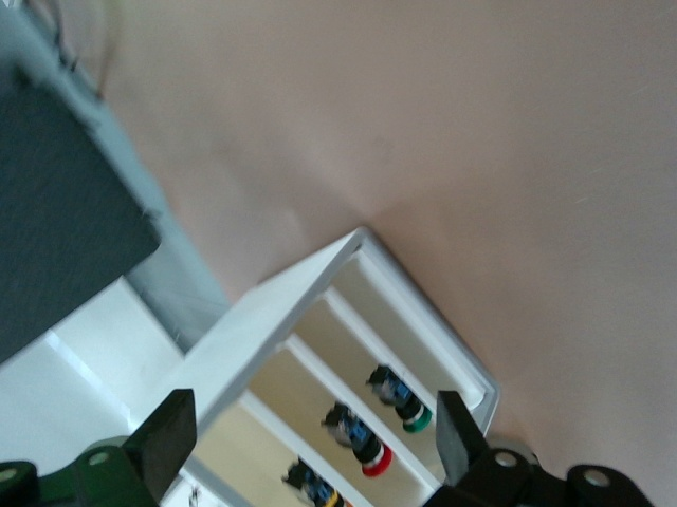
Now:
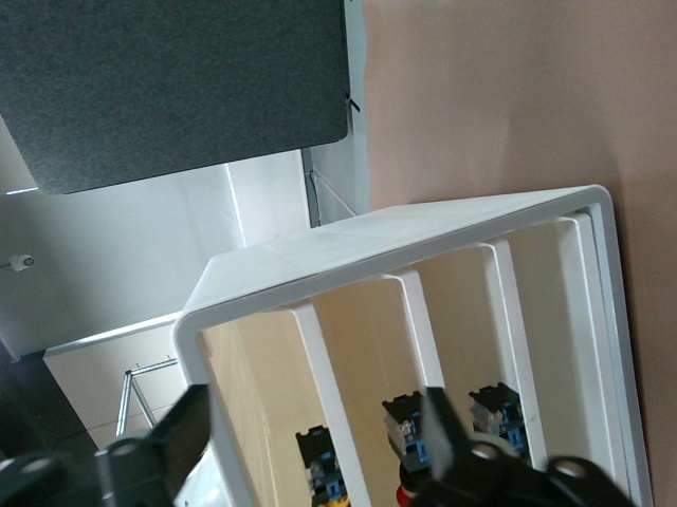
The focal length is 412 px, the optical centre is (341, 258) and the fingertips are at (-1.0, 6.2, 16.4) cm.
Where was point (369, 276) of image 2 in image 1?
[270, 353]
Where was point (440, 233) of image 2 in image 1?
[296, 302]
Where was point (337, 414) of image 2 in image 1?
[300, 445]
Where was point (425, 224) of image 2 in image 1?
[281, 301]
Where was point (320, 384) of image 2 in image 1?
[281, 433]
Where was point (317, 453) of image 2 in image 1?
[302, 477]
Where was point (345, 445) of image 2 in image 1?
[316, 459]
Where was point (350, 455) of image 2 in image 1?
[322, 463]
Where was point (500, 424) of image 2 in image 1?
[390, 387]
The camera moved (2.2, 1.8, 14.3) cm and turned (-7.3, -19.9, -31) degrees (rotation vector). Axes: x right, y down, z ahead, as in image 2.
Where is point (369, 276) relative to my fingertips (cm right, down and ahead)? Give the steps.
Same point in image 1: (270, 353)
Lens distortion: small, but the parallax is too slight for a reliable depth
Depth: about 23.3 cm
Right of the camera = (x - centre x) * depth / focal length = (369 - 341) * 23.3 / 412 = 1.6 cm
Down from the camera = (y - centre y) * depth / focal length = (276 - 258) * 23.3 / 412 = 1.0 cm
Offset = (right, down, depth) - fingertips = (1.6, 1.0, 23.3) - (-1.0, 6.2, 16.4) = (2.6, -5.2, 6.9) cm
Between the fingers? no
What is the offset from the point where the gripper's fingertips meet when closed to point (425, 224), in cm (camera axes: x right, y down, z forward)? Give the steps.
Same point in image 1: (281, 301)
Lens distortion: small
Without the rotation = (281, 301) rotated by (7.3, 19.9, 31) degrees = (419, 252)
Disparity in y = 252 - 224 = 28 px
Pixels from centre = 252 - 258 = -6 px
Depth = (focal length * move down - pixels from centre * move ahead) / disparity = (412 * 1.8 - (-6) * 14.3) / 28 = (741.6 - (-85.8)) / 28 = 827.4 / 28 = 29.6 cm
Right of the camera = (x - centre x) * depth / focal length = (425 - 341) * 29.6 / 412 = 6.0 cm
Down from the camera = (y - centre y) * depth / focal length = (224 - 258) * 29.6 / 412 = -2.4 cm
Offset = (right, down, depth) - fingertips = (6.0, -2.4, 29.6) - (-1.0, 6.2, 16.4) = (7.0, -8.6, 13.2) cm
Between the fingers? no
